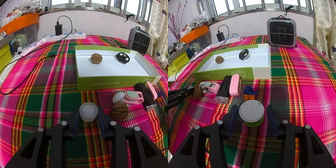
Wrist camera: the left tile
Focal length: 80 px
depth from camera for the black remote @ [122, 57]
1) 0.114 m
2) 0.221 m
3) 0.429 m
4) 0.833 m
2
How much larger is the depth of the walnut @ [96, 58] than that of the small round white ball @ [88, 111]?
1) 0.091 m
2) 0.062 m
1
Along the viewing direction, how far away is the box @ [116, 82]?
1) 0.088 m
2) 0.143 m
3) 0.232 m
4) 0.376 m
2
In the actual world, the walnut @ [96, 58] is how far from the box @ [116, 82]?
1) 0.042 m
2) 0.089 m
2
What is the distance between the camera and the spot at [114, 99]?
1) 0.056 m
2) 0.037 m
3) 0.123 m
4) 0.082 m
3
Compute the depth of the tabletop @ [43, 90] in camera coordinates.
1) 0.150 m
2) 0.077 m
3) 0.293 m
1
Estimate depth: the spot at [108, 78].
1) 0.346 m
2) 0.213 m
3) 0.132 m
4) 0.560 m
3
